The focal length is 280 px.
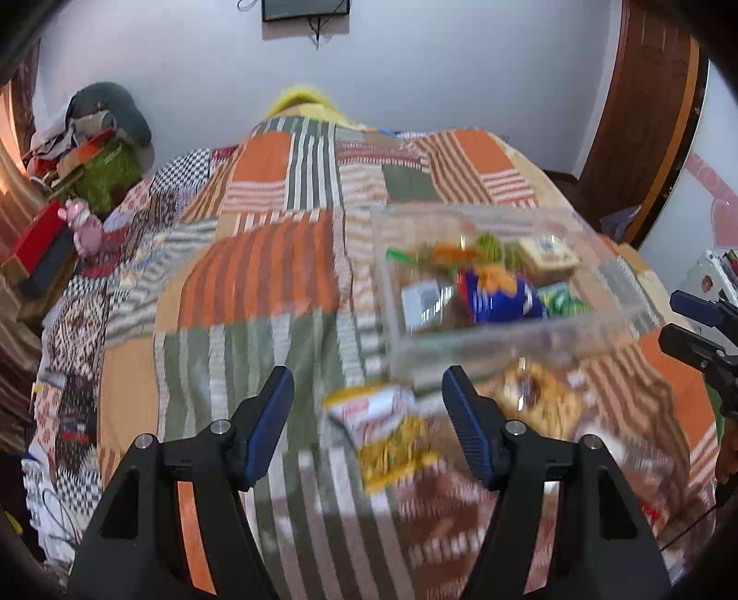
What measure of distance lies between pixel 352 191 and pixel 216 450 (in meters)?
0.486

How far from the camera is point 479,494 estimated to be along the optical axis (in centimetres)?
15.4

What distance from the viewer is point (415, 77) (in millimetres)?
1157

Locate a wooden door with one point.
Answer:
(646, 116)

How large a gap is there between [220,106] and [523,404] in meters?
1.633

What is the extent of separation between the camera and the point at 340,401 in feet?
0.611

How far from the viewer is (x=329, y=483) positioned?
174 millimetres

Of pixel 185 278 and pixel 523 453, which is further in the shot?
pixel 185 278

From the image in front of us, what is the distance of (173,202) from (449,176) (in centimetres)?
79.9

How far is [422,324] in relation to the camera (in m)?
0.213

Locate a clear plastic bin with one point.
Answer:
(599,318)

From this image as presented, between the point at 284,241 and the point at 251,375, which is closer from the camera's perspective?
the point at 251,375

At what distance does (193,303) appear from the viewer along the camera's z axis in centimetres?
24.8

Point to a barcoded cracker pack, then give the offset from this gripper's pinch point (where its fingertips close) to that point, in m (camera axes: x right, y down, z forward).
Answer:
(422, 299), offset (0.042, -0.034, 0.092)

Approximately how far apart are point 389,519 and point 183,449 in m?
0.162

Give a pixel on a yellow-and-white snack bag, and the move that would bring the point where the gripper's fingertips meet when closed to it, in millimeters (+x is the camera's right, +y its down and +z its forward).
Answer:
[387,434], offset (13, 60, 52)

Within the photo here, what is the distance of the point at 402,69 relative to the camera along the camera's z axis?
1.115 m

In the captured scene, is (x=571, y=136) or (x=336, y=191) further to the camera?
(x=571, y=136)

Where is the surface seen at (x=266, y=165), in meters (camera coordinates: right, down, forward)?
(-0.217, -0.279, 0.523)

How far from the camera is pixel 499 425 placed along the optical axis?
0.074 metres

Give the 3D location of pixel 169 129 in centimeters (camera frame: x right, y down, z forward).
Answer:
(-108.0, -91.5, 103.3)
